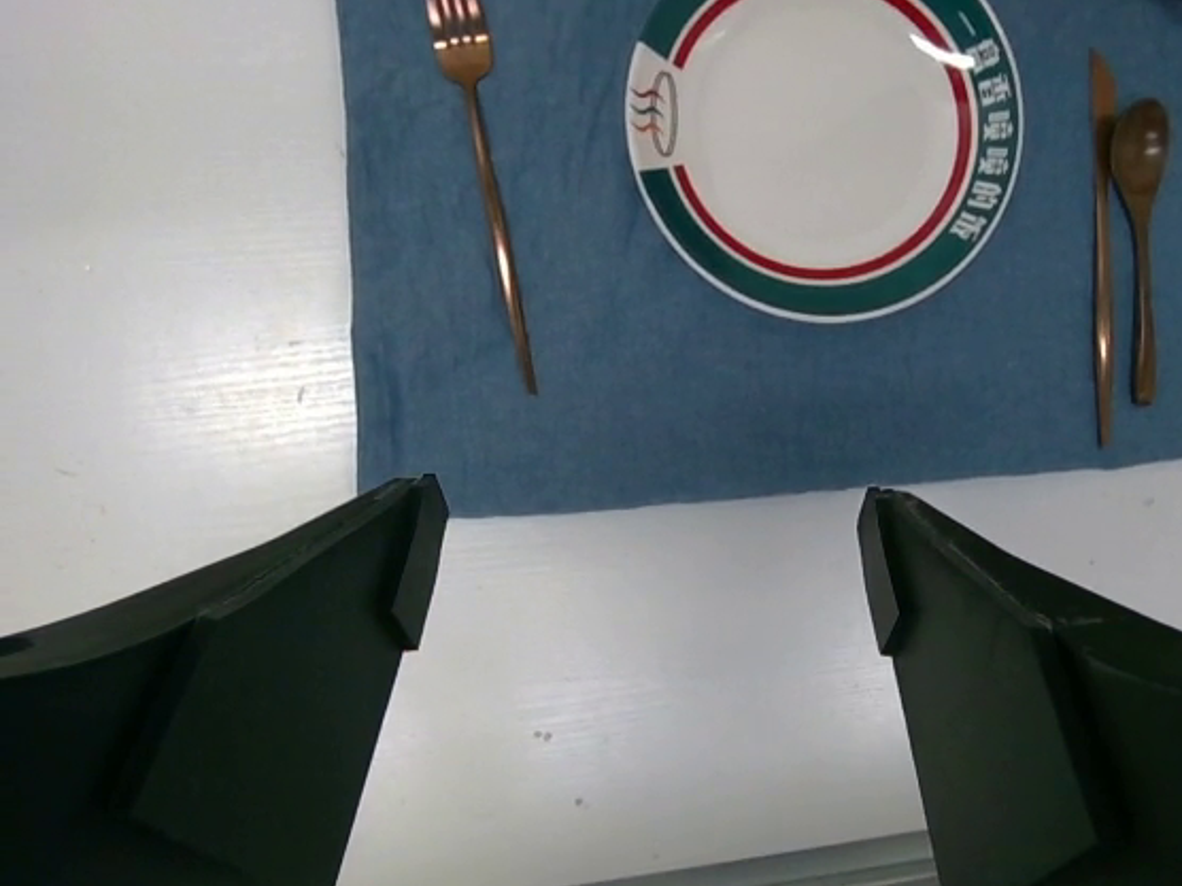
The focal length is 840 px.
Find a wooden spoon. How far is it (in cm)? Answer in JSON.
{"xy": [1140, 143], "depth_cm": 43.2}
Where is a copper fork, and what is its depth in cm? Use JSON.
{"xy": [460, 32], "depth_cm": 40.6}
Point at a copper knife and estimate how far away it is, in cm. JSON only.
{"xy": [1102, 83], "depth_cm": 44.1}
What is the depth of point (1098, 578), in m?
0.46
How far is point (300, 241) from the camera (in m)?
0.41
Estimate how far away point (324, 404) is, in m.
0.41
